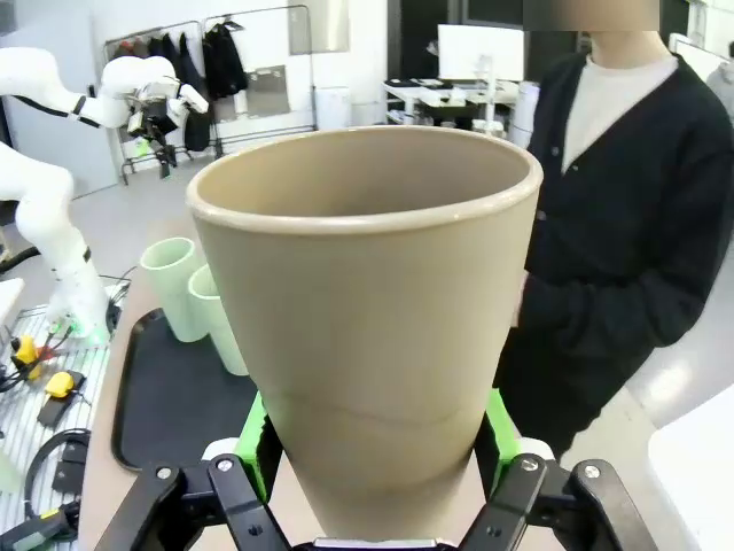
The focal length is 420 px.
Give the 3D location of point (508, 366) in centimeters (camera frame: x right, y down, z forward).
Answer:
(26.4, 14.5, 75.0)

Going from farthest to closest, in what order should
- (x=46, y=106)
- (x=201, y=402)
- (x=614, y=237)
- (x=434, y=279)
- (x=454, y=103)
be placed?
(x=454, y=103)
(x=46, y=106)
(x=201, y=402)
(x=614, y=237)
(x=434, y=279)

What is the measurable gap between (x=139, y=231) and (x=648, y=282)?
3.274 m

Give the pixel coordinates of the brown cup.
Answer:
(368,320)

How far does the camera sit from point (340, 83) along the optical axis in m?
3.920

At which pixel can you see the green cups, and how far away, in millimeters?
(172,287), 566 millimeters

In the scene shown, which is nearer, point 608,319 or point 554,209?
point 608,319

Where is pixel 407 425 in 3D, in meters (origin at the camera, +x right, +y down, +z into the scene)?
(0.009, 0.031, 0.091)

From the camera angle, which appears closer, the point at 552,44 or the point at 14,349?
the point at 14,349

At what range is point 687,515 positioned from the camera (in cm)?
37.1

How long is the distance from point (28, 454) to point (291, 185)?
90.4cm

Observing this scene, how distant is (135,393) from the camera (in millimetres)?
563

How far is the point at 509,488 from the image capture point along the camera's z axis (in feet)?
0.291

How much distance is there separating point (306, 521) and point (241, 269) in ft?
1.449

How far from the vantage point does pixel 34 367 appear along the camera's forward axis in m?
0.736

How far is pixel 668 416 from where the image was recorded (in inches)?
55.38

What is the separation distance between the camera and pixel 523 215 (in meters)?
0.072

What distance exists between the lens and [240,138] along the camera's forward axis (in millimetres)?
4000

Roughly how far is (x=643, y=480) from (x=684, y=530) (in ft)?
3.605
